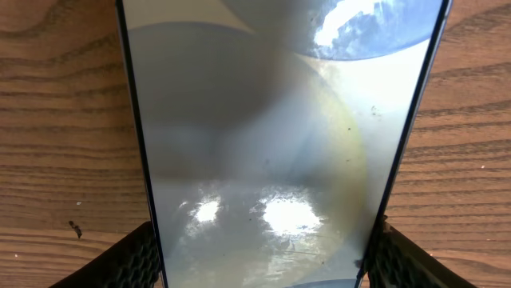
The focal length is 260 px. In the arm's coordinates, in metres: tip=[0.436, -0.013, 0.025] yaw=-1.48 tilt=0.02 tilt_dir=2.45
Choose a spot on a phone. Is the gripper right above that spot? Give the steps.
Phone: pixel (277, 83)
Going straight down, the gripper lands at: (253, 236)
Error right in the image ≈ 0.005 m
Error up in the image ≈ 0.058 m
Image right, in the arm's axes = (cos(yaw), sin(yaw)) = (cos(-1.48), sin(-1.48)) = (0.091, -0.996)
Image up, in the arm's axes = (-sin(yaw), cos(yaw)) = (0.996, 0.091)
Move = error right × image right + error up × image up = 0.005 × (0.091, -0.996) + 0.058 × (0.996, 0.091) = (0.058, 0.000) m
New position = tip + move = (0.436, -0.013) + (0.058, 0.000) = (0.494, -0.013) m
Distance to move = √(0.058² + 0.000²) = 0.058 m
Lined up (within 0.02 m)? 0.058 ≥ 0.02, so no
